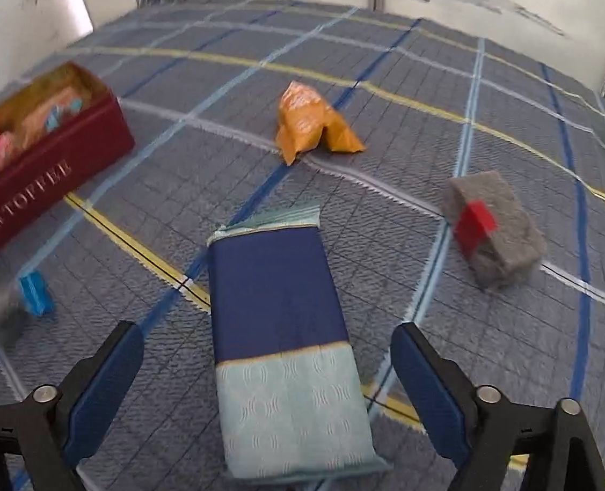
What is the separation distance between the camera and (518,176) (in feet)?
0.660

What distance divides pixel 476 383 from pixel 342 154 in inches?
6.15

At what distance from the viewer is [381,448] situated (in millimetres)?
113

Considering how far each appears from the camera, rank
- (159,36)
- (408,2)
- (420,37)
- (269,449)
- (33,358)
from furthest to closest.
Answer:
(408,2)
(159,36)
(420,37)
(33,358)
(269,449)

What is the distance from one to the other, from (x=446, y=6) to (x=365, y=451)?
2.216ft

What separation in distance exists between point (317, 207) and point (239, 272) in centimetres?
6.3

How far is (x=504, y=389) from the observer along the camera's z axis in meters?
0.122

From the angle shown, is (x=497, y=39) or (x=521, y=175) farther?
(x=497, y=39)

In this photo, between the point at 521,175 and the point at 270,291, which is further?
the point at 521,175

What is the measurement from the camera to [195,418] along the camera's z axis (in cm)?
12.0

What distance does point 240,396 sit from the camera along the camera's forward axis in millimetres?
113

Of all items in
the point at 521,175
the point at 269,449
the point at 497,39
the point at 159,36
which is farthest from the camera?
the point at 497,39

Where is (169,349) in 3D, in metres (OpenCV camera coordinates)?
(-0.060, 0.049, 0.138)

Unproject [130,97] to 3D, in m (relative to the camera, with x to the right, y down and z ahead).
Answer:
(-0.171, -0.150, 0.278)

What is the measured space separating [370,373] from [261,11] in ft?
1.750

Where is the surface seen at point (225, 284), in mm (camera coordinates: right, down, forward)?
(-33, 17, 140)

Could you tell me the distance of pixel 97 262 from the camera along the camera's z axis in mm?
165

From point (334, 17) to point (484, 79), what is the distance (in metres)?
0.240

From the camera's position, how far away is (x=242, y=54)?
32.0cm

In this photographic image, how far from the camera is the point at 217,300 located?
0.137 meters

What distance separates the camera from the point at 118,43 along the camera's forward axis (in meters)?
0.407

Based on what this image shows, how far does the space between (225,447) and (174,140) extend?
0.211 metres

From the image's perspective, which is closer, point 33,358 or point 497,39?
point 33,358
